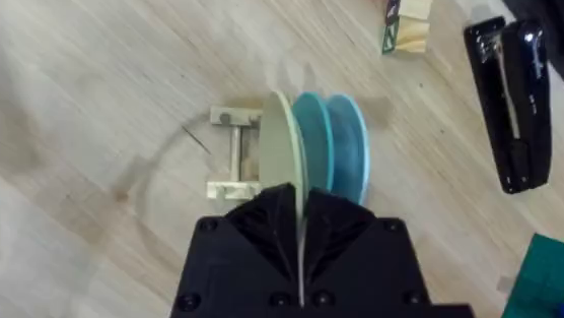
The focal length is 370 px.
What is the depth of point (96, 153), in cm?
32.9
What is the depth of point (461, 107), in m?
0.386
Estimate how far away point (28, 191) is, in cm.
32.3
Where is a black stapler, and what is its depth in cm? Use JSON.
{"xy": [506, 48], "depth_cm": 33.9}
